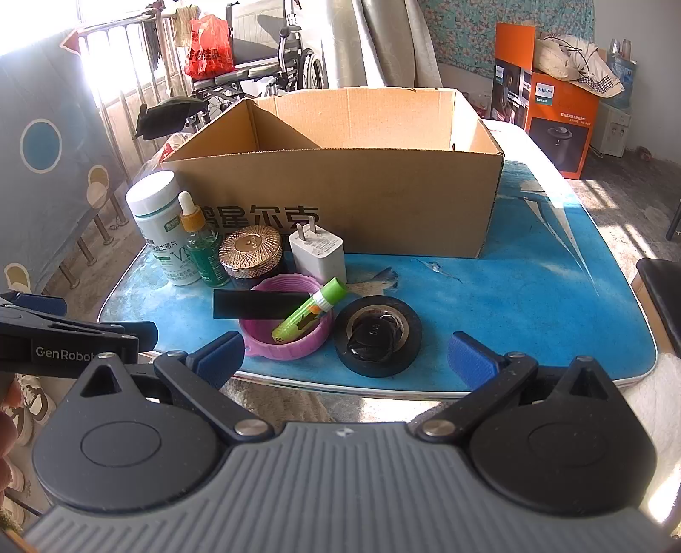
**Does this frame include the green glue stick? Format: JSON**
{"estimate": true}

**Give a pixel on a white vitamin bottle, and its distance along the optical axis in inches. Format: JSON**
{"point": [160, 226], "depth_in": 10.0}

**Is there a purple bowl in view? Format: JSON**
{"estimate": true}

